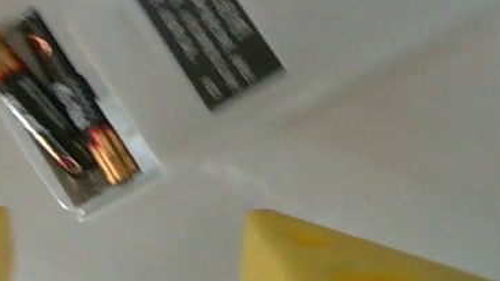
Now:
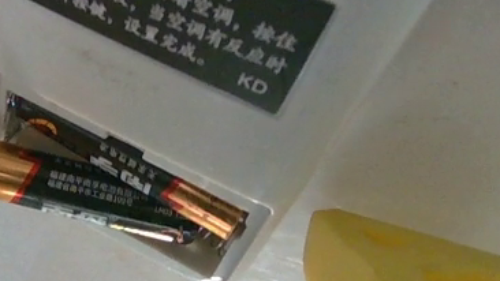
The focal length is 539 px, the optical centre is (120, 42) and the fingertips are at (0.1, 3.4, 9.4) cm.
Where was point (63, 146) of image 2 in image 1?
[40, 65]
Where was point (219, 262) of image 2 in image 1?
[88, 199]
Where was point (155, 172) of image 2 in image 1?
[95, 114]
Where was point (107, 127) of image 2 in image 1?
[98, 67]
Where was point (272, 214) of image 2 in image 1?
[160, 179]
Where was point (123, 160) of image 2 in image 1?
[79, 95]
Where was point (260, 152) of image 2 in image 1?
[185, 132]
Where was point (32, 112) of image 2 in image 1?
[36, 31]
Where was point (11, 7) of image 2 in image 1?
out of view
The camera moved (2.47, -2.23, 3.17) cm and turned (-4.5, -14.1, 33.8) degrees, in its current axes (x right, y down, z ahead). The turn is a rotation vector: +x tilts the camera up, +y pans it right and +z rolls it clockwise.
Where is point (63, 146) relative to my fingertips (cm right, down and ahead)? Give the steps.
Same point in image 1: (40, 65)
Lens distortion: small
Corrected for the turn = (40, 65) rotated by (4.5, 14.1, -33.8) degrees = (180, 27)
Disparity in y = 27 - 146 = -119 px
Pixels from centre = 27 - 42 = -15 px
Depth = (focal length × move down - pixels from centre × move ahead) / disparity = (539 × (-2.23) - (-15) × 3.17) / (-119) = (-1201.97 - (-47.55)) / (-119) = -1154.42 / (-119) = 9.7 cm
Right of the camera = (x - centre x) × depth / focal length = (63 - 120) × 9.7 / 539 = -1.0 cm
Down from the camera = (y - centre y) × depth / focal length = (146 - 42) × 9.7 / 539 = 1.9 cm
Offset = (right, down, depth) - fingertips = (-1.0, 1.9, 9.7) - (0.1, 3.4, 9.4) = (-1.1, -1.5, 0.3) cm
If I closed now, would that point be between the fingertips? maybe
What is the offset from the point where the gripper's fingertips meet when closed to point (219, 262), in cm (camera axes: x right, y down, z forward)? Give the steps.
Same point in image 1: (88, 199)
Lens distortion: small
Corrected for the turn = (88, 199) rotated by (4.5, 14.1, -33.8) degrees = (297, 113)
Disparity in y = 113 - 262 = -149 px
Pixels from centre = 113 - 42 = 71 px
Depth = (focal length × move down - pixels from centre × move ahead) / disparity = (539 × (-2.23) - 71 × 3.17) / (-149) = (-1201.97 - 225.07) / (-149) = -1427.04 / (-149) = 9.6 cm
Right of the camera = (x - centre x) × depth / focal length = (219 - 120) × 9.6 / 539 = 1.8 cm
Down from the camera = (y - centre y) × depth / focal length = (262 - 42) × 9.6 / 539 = 3.9 cm
Offset = (right, down, depth) - fingertips = (1.8, 3.9, 9.6) - (0.1, 3.4, 9.4) = (1.7, 0.5, 0.2) cm
If I closed now, would that point be between the fingertips? yes
